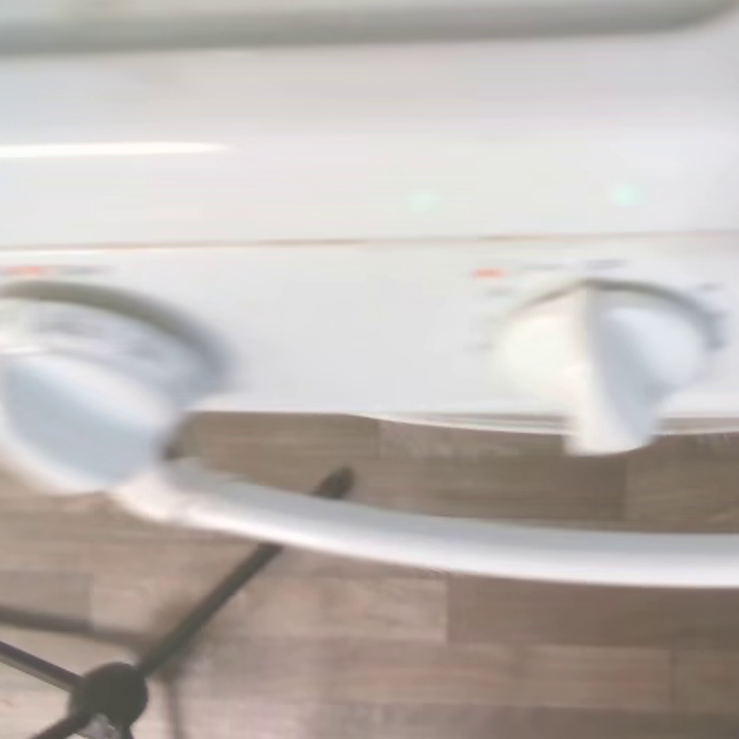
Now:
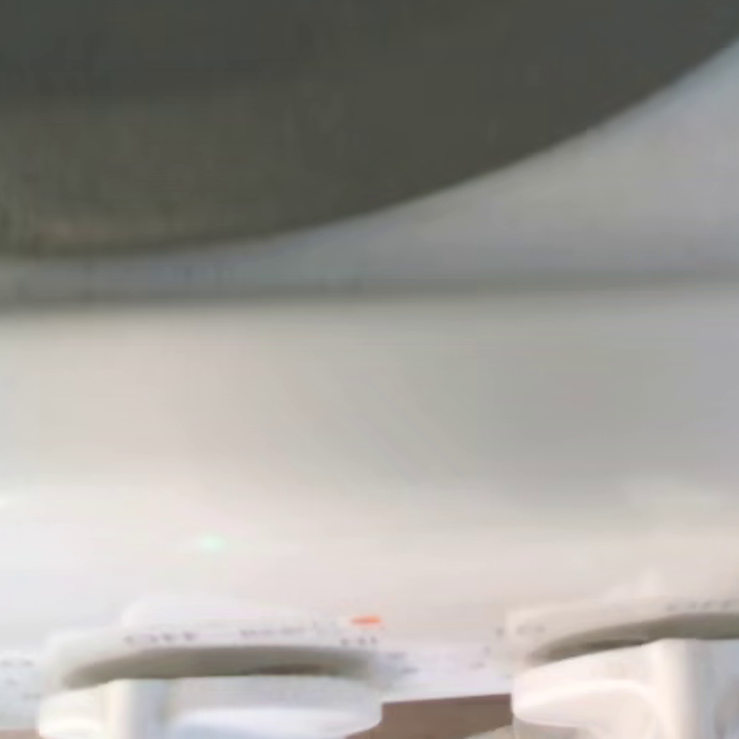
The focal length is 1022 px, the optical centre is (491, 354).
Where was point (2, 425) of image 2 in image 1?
out of view
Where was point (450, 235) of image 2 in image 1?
out of view
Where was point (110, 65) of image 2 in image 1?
out of view
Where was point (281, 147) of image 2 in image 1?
out of view
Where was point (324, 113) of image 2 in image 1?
out of view
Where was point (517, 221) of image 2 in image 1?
out of view
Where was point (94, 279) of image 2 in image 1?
out of view
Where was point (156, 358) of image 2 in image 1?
out of view
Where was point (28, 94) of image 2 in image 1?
out of view
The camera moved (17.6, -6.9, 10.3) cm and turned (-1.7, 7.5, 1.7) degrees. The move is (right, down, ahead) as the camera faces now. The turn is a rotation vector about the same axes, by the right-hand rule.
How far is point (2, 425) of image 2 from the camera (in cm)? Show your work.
In image 1: out of view, so can't triangulate
Depth by eye ≈ 9.8 cm
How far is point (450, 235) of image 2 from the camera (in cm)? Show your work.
In image 1: out of view, so can't triangulate
Depth by eye ≈ 10.7 cm
